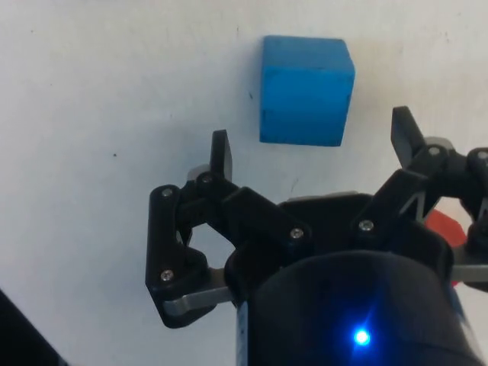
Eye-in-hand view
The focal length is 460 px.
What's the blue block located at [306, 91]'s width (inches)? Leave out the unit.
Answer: 2
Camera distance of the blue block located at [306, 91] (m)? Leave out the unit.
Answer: 0.26
